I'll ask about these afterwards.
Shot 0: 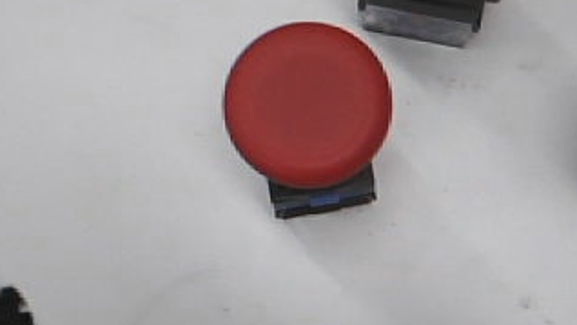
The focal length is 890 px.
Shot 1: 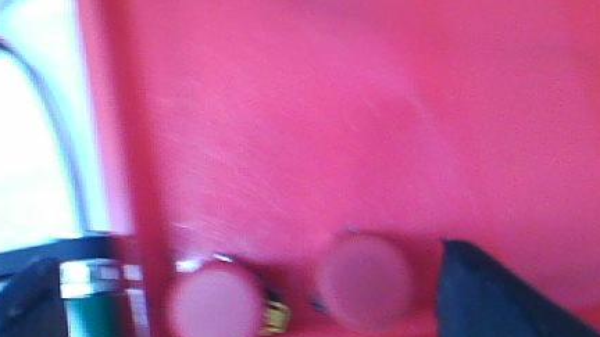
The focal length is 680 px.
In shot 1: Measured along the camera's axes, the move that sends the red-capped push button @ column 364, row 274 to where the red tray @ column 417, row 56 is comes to 4.5cm right, 9.1cm up and 9.7cm forward.
